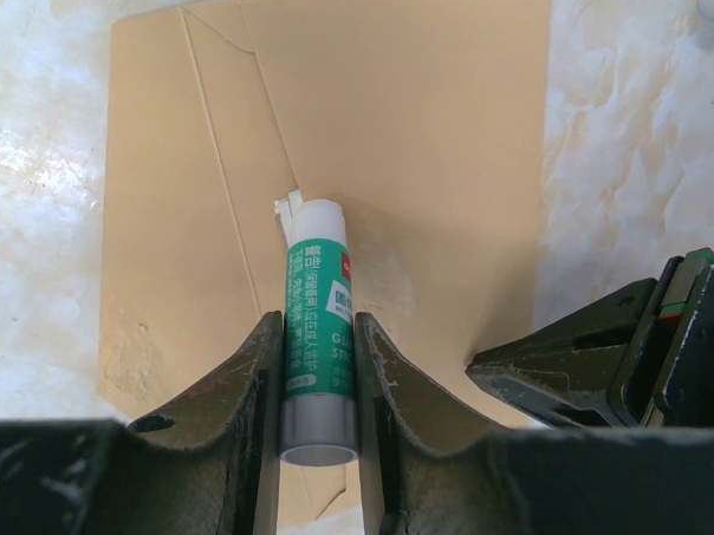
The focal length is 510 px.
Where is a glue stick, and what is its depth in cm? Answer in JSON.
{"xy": [319, 405], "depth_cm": 11.4}
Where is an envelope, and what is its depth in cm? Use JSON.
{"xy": [351, 89], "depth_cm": 15.6}
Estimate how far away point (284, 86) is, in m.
0.151
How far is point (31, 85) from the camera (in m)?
0.136
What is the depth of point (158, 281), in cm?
16.9
